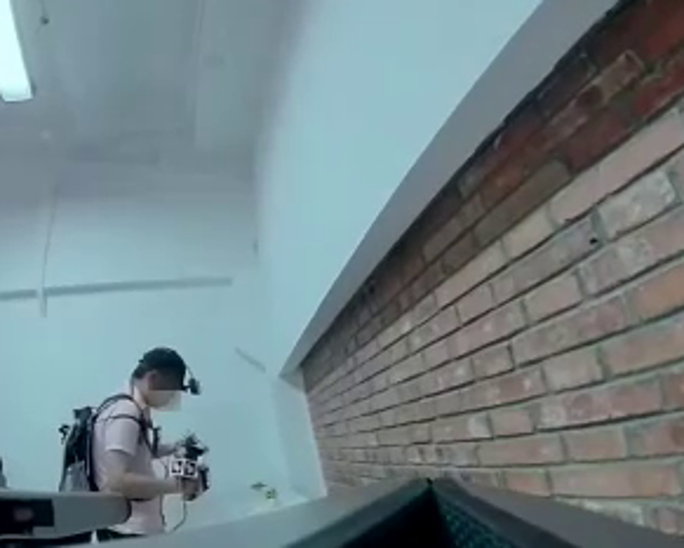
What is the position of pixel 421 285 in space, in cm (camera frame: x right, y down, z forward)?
(18.9, 2.7, 83.9)

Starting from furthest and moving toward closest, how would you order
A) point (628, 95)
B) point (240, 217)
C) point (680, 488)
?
point (240, 217) → point (628, 95) → point (680, 488)

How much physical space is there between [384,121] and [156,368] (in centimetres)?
141.9

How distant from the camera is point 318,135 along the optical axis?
1.145 m

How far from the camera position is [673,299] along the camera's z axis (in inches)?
11.64

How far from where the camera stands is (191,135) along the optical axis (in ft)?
8.636

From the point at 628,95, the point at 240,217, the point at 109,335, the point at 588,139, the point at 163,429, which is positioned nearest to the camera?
the point at 628,95

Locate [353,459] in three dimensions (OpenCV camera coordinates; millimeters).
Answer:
(21, 770, 1382)

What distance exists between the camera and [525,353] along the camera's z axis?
0.526 metres

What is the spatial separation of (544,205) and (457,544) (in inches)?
20.97

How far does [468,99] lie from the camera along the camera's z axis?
0.473m

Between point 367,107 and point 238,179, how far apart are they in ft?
7.419

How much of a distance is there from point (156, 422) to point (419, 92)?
2.176 m

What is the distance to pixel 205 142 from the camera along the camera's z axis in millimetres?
2668

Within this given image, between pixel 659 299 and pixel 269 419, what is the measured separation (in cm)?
213.7

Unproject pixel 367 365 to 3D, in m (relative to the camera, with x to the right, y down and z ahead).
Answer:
(0.080, 0.308, 1.180)

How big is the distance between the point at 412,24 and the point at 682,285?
24.85 inches

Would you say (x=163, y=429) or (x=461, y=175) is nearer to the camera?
(x=461, y=175)

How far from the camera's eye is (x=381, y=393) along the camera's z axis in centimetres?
108.6

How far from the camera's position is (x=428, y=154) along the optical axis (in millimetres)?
578

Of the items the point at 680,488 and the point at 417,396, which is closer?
the point at 680,488

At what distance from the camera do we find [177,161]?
276.7cm

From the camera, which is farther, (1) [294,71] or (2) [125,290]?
(2) [125,290]
